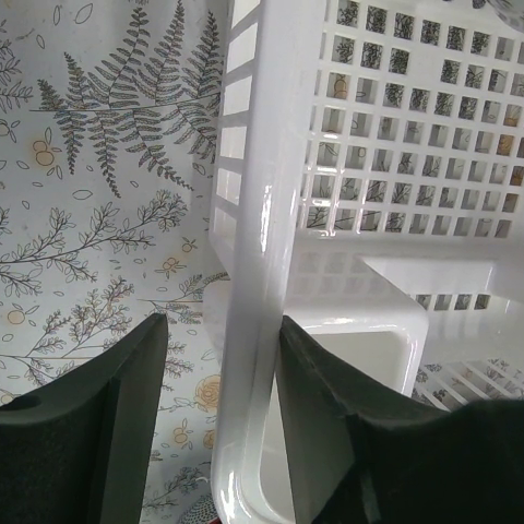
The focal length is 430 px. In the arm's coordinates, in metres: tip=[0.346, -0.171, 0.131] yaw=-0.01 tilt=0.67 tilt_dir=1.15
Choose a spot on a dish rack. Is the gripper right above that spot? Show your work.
Dish rack: at (396, 147)
Going straight down, the gripper lands at: (218, 321)
Offset right in the image ≈ 0.154 m
Offset up in the image ≈ 0.061 m
Image right, in the arm's axes = (cos(yaw), sin(yaw)) = (cos(-0.01), sin(-0.01)) = (1.000, -0.010)
Image up, in the arm's axes = (-sin(yaw), cos(yaw)) = (0.010, 1.000)
Move = offset right × image right + offset up × image up = 0.154 × (1.000, -0.010) + 0.061 × (0.010, 1.000) = (0.155, 0.059) m
New position = tip + move = (0.346, -0.171) + (0.155, 0.059) = (0.501, -0.112) m
Distance to move = √(0.155² + 0.059²) = 0.166 m
Lined up (within 0.02 m)? 0.166 ≥ 0.02, so no
